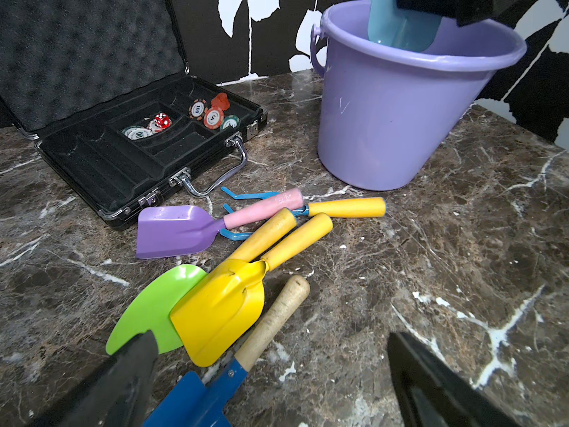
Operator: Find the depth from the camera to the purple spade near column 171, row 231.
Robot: about 279 millimetres
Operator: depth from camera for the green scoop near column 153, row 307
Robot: about 227 millimetres
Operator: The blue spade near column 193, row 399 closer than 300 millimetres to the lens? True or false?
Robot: true
